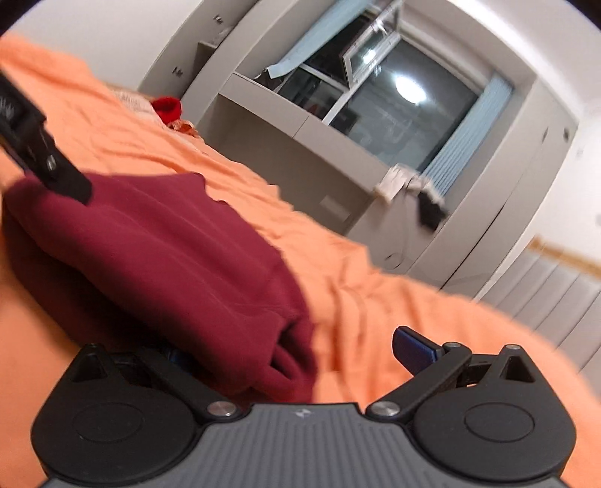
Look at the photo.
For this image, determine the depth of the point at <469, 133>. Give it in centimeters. 190 cm
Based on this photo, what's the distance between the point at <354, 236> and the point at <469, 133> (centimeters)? 142 cm
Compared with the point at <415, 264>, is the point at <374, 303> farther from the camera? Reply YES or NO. NO
